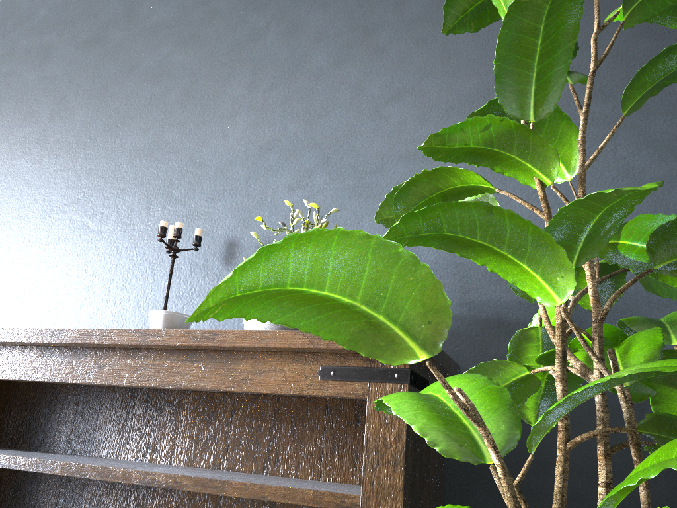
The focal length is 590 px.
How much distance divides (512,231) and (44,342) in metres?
1.28

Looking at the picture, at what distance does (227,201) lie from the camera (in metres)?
2.05

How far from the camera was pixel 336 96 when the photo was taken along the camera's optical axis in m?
2.03

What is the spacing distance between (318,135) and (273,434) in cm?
99

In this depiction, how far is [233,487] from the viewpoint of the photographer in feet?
4.26

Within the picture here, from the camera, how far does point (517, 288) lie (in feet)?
3.70

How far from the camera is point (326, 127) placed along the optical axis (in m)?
2.00

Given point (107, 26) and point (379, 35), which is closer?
point (379, 35)

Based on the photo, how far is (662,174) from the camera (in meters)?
1.57

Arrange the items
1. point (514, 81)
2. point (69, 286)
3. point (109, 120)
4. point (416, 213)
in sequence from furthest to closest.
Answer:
point (109, 120), point (69, 286), point (514, 81), point (416, 213)

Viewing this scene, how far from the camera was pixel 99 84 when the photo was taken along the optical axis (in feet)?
8.16

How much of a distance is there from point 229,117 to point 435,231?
159cm

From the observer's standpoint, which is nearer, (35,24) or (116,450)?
(116,450)

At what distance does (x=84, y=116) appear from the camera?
2.46 metres

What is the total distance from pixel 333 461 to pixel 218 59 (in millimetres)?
1569

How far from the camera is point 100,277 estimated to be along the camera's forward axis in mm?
2148

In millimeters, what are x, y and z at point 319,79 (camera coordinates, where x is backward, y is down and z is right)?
(-2079, -651, -67)

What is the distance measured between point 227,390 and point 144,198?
111 centimetres

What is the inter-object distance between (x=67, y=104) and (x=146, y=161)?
0.58 m

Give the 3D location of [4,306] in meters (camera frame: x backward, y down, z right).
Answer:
(-2.27, 0.17, -1.30)

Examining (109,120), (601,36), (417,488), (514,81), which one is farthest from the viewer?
(109,120)

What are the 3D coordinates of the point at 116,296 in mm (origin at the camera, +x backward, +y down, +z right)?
(-2094, 117, -792)

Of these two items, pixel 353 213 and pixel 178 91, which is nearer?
pixel 353 213
